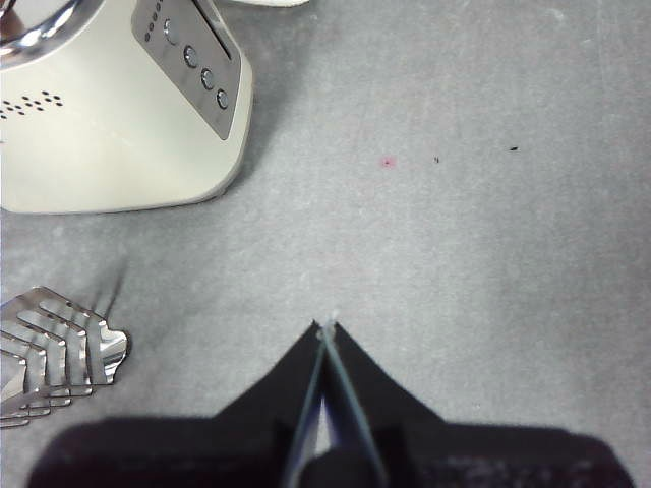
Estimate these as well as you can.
### From the camera's perspective, should a hand pushing the button at column 190, row 56 sideways away from the gripper start on its right or left side?
right

### Shifting the gripper to the camera's left: is that moving closer to the toaster at column 127, row 94?
yes

### Should the gripper head left in the camera's view if it wants to get sideways closer to the button at column 190, row 56?
yes

